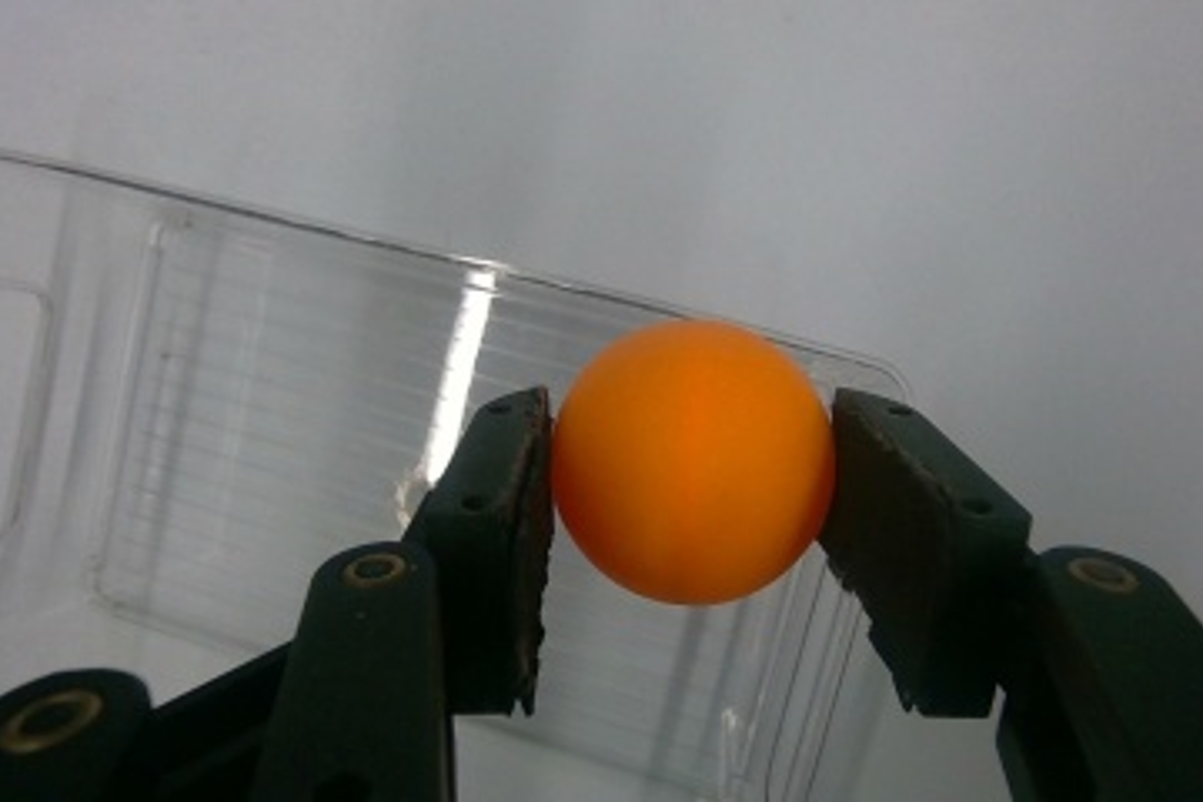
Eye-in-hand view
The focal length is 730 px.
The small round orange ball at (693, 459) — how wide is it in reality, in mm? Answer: 34 millimetres
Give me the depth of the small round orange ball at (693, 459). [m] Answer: 0.080 metres
